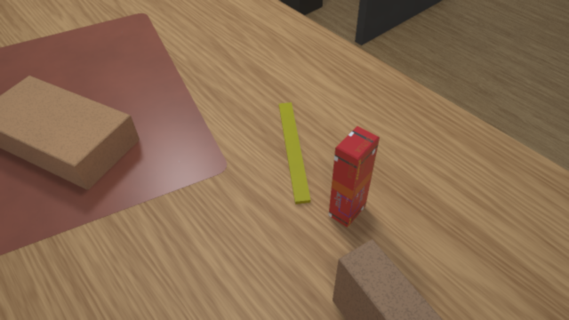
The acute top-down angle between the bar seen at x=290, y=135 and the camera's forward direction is 6°.
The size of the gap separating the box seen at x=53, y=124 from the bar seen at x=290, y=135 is 12.3 centimetres.
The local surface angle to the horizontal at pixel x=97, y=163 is 90°.
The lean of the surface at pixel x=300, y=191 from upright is 90°.
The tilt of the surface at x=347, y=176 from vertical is 0°.
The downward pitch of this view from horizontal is 48°.
